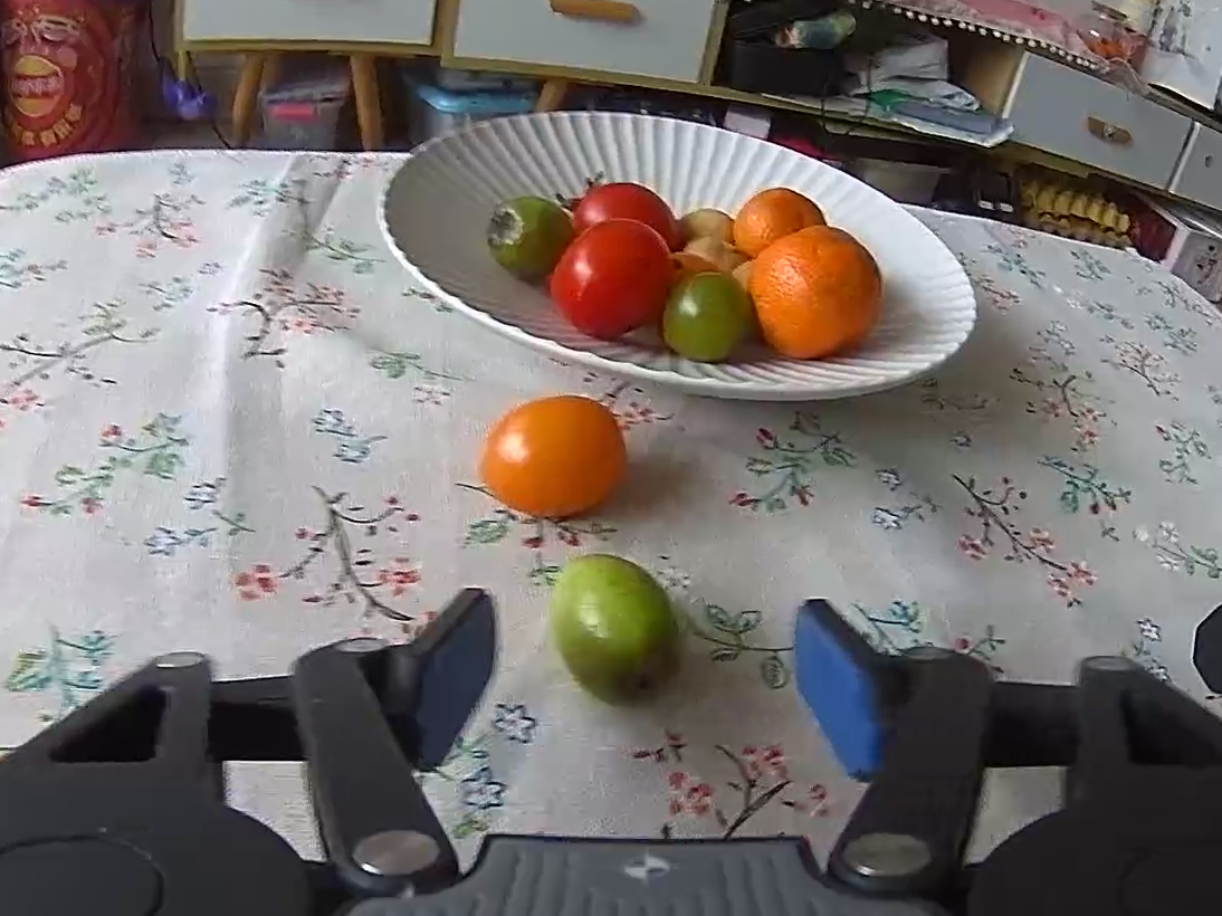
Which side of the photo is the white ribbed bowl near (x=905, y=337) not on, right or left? left
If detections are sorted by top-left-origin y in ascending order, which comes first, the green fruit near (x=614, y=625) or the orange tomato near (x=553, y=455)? the orange tomato
